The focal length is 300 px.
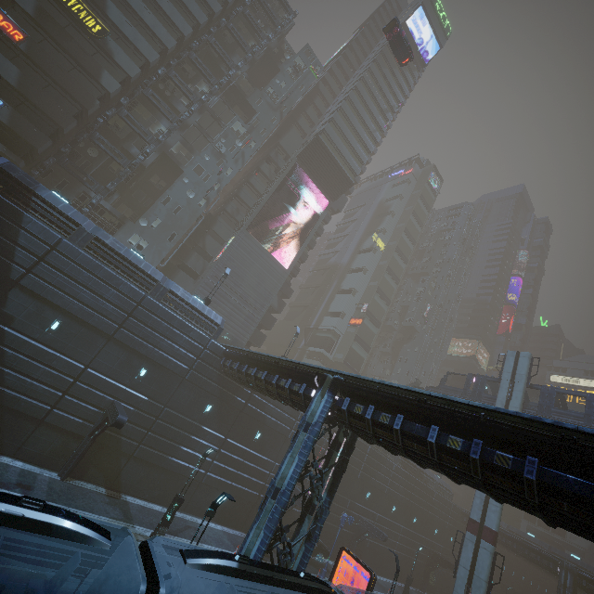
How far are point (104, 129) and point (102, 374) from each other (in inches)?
1038

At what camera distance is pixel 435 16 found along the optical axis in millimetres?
58875

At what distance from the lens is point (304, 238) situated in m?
47.0

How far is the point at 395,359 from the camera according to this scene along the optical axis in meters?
74.4

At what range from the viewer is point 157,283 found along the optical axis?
73.9 ft

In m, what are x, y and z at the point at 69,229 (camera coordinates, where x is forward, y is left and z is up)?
(19.48, 14.95, 4.41)

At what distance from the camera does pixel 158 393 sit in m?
22.1

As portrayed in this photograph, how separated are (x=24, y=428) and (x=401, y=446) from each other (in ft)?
70.0

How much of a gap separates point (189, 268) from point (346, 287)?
36864 millimetres

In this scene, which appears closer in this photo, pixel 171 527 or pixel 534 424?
pixel 534 424

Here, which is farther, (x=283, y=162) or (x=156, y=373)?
(x=283, y=162)

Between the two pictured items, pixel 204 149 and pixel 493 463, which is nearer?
pixel 493 463

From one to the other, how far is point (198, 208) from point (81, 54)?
1681cm

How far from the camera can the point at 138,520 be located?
18.5m

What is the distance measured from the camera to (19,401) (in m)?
17.5

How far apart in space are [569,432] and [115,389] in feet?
76.8

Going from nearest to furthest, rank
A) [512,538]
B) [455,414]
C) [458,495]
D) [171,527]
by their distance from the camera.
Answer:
[455,414]
[171,527]
[512,538]
[458,495]

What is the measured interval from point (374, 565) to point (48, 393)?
3990cm

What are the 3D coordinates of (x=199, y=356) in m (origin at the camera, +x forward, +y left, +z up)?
(24.00, 7.91, -4.84)

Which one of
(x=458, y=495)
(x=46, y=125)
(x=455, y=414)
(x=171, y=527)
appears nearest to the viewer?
(x=455, y=414)

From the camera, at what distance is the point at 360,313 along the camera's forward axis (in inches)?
2422

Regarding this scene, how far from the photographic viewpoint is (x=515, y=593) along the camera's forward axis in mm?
54094

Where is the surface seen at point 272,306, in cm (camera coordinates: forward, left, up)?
(4459, 369, -146)
